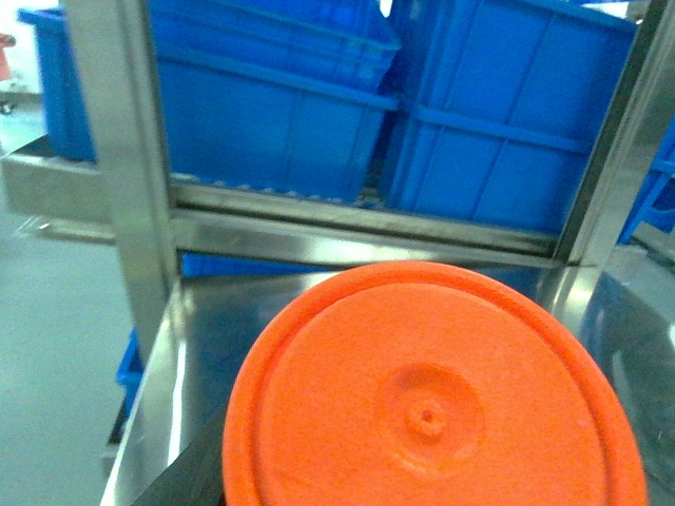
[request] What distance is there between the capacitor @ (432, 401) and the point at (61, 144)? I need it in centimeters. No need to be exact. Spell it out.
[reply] sixty-four centimetres
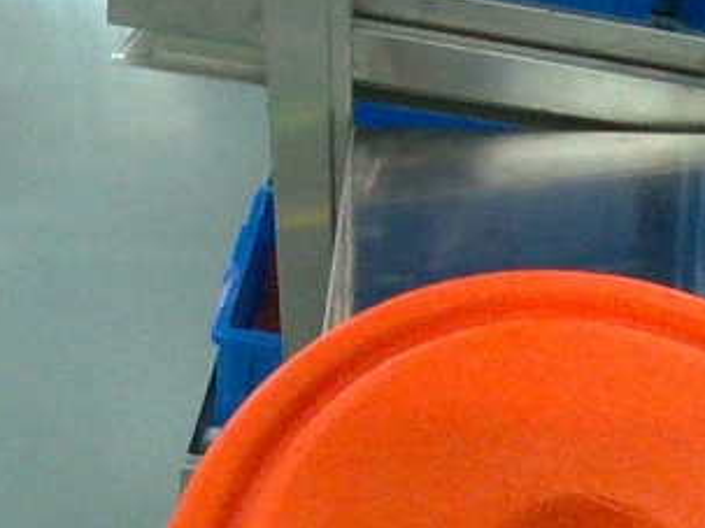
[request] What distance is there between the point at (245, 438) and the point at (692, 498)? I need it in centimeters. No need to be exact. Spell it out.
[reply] three centimetres
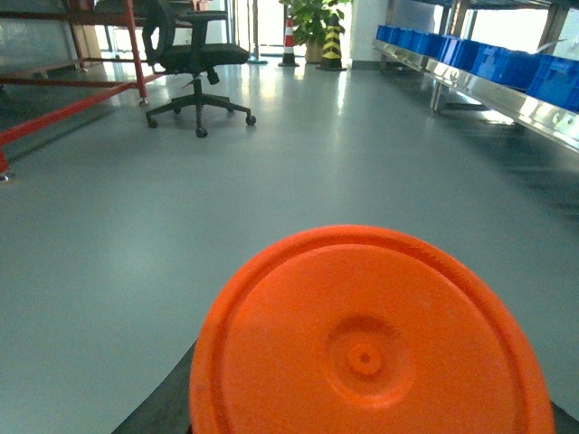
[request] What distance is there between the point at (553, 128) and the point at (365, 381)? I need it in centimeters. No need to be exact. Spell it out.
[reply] one hundred fifty centimetres
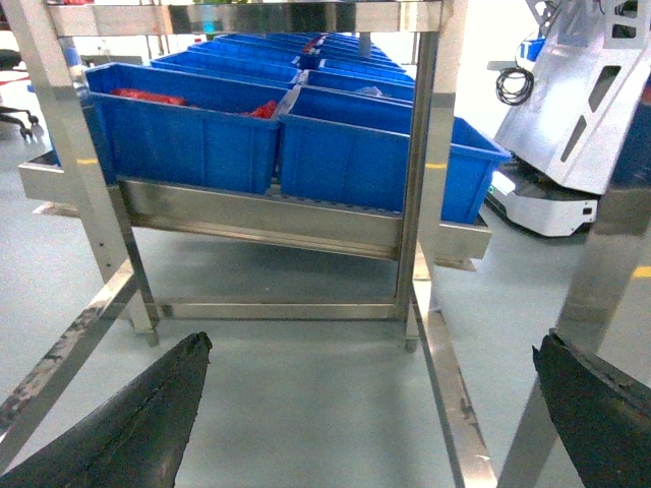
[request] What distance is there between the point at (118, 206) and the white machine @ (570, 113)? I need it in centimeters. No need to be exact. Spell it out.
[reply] one hundred thirty centimetres
